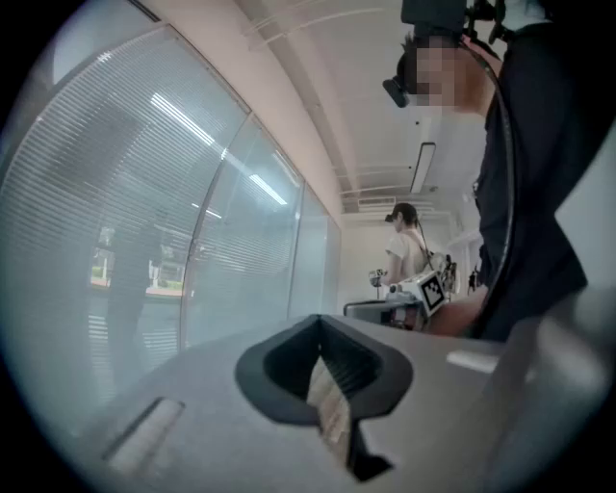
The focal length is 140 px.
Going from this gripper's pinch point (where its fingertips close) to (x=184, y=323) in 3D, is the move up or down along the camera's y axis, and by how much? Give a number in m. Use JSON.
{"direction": "down", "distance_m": 0.397}

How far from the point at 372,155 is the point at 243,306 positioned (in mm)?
3639

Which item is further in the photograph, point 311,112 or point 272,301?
point 311,112

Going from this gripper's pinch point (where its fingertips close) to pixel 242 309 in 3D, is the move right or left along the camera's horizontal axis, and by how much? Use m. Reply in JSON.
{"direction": "left", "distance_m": 0.550}

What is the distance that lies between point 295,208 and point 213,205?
1117 millimetres

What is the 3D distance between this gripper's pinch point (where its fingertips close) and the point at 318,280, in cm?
235.2

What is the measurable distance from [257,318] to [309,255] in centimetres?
118.7

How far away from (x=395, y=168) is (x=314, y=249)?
2.879 metres

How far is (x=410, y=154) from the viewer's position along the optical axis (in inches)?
99.03

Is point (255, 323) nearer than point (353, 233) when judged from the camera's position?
Yes

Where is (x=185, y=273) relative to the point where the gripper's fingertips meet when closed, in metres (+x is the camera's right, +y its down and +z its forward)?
(-0.724, 0.113, 0.564)

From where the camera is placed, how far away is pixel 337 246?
350.3cm

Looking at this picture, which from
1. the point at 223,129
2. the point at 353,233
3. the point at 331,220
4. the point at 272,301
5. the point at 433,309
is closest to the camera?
the point at 433,309

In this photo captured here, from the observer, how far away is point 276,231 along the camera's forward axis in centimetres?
149.7

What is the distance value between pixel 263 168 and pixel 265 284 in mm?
1137

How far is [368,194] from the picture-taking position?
396.1cm

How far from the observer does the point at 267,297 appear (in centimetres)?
132.0

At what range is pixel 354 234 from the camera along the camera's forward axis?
12.743ft

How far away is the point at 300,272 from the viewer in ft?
6.260

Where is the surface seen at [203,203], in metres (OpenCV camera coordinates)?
(-0.680, -0.264, 0.786)

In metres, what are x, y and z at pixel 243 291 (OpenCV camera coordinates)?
(-0.531, 0.372, 1.077)

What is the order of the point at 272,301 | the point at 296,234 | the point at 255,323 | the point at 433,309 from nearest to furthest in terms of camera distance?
the point at 433,309 < the point at 255,323 < the point at 272,301 < the point at 296,234

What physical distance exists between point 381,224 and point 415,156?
190.3 centimetres

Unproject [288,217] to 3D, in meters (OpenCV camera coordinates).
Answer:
(-0.263, -0.334, 1.705)

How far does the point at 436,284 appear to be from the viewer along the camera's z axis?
21.2cm

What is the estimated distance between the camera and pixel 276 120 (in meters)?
1.401
